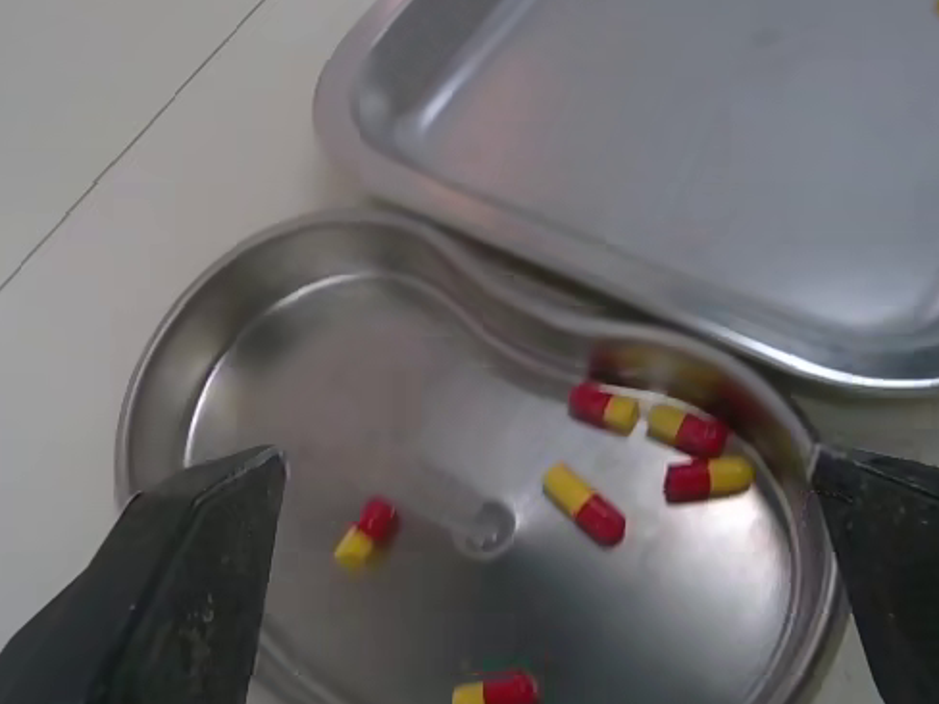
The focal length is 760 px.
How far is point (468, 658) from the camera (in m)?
0.17
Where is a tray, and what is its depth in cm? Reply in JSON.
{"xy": [353, 341], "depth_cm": 21.2}
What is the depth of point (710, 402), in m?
0.17
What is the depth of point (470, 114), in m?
0.25
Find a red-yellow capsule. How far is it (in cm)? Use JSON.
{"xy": [591, 512], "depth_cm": 17.5}
